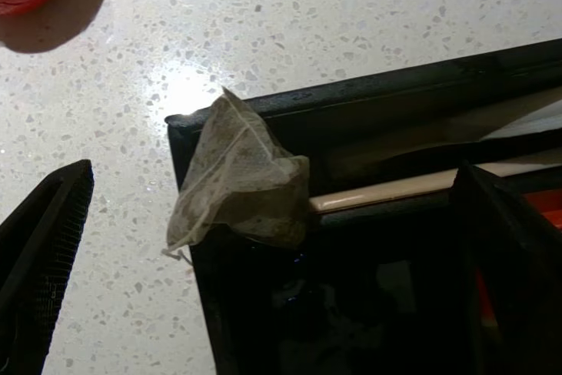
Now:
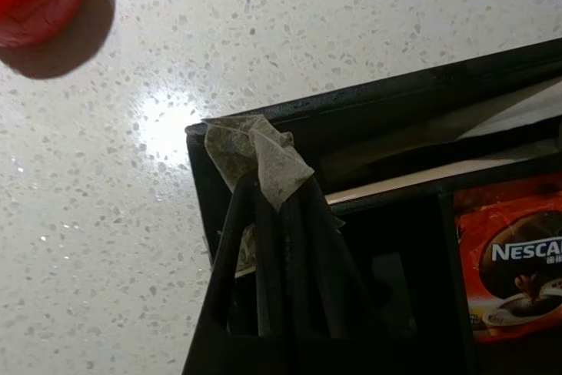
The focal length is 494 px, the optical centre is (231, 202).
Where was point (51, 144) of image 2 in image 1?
[35, 124]
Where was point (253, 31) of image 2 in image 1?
[258, 8]
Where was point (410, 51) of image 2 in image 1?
[433, 36]
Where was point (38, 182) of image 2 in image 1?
[20, 165]
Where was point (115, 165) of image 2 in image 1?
[103, 150]
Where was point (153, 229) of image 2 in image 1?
[141, 221]
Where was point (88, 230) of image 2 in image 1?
hidden
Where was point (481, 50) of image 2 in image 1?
[513, 38]
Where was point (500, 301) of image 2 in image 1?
hidden
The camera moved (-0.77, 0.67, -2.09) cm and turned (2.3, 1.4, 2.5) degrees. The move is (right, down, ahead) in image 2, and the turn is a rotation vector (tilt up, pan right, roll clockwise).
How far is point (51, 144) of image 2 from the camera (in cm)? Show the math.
Same point in image 1: (35, 124)
Lens distortion: small
With the camera's turn undone = (35, 124) rotated by (-2.3, -1.4, -2.5) degrees = (19, 152)
Parallax in x = 19 - 51 = -32 px
Pixels from centre = 19 - 231 = -212 px
Depth = (focal length · move right - pixels from centre · move ahead) / parallax = (494 · (-0.77) - (-212) · (-2.09)) / (-32) = (-380.38 - 443.08) / (-32) = -823.46 / (-32) = 25.7 cm
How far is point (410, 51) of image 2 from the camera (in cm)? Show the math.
Same point in image 1: (433, 36)
Lens distortion: small
With the camera's turn undone = (433, 36) rotated by (-2.3, -1.4, -2.5) degrees = (410, 51)
Parallax in x = 410 - 410 = 0 px, too small to triangulate
Estimated depth ≈ 25.7 cm
